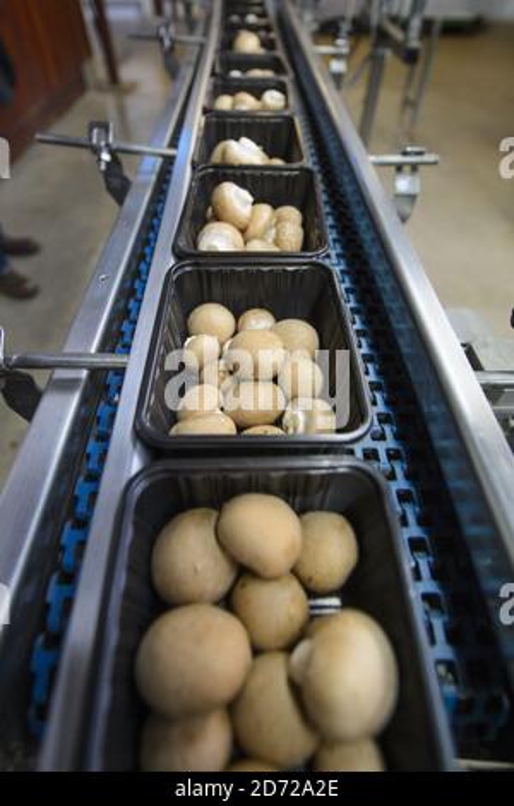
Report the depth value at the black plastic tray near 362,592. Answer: The camera is 26.3 cm from the black plastic tray near 362,592.
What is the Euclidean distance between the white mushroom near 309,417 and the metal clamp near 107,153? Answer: Roughly 36.4 cm.
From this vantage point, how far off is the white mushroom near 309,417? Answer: It's 30.6 cm away.
